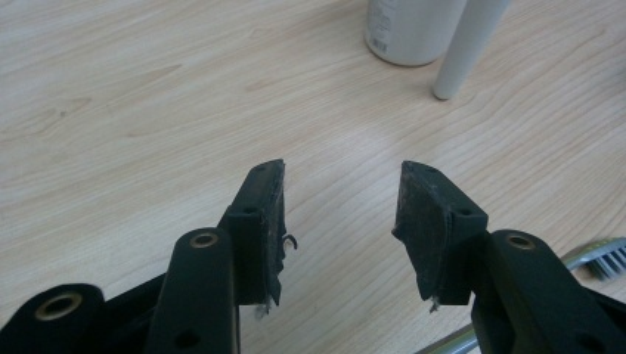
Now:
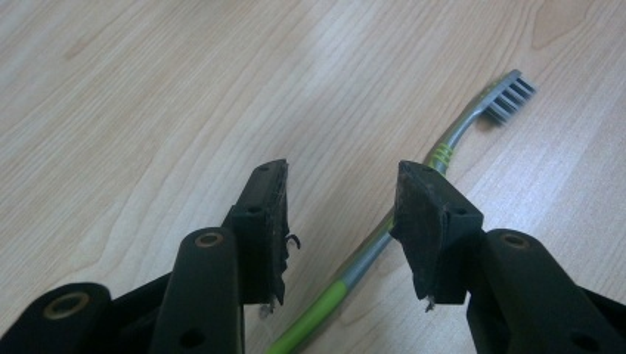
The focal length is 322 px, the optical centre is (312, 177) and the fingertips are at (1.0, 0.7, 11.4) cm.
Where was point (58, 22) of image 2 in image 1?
[250, 64]
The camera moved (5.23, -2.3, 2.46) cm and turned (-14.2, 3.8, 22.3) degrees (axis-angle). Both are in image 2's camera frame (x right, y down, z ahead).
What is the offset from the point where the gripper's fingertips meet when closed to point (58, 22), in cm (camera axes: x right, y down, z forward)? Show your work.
In image 1: (250, 64)
Lens distortion: small
Without the rotation = (250, 64) rotated by (14.2, -3.8, -22.3) degrees = (158, 5)
Disparity in x = 158 - 58 = 100 px
Pixels from centre = 158 - 312 = -154 px
Depth = (focal length × move right - pixels from centre × move ahead) / disparity = (322 × 5.23 - (-154) × 2.46) / 100 = (1684.06 - (-378.84)) / 100 = 2062.9 / 100 = 20.6 cm
Right of the camera ≈ -16.5 cm
Down from the camera ≈ -10.0 cm
From the fingertips = (right, down, depth) - fingertips = (-16.5, -10.0, 20.6) - (1.0, 0.7, 11.4) = (-17.5, -10.7, 9.2) cm
Between the fingers? no
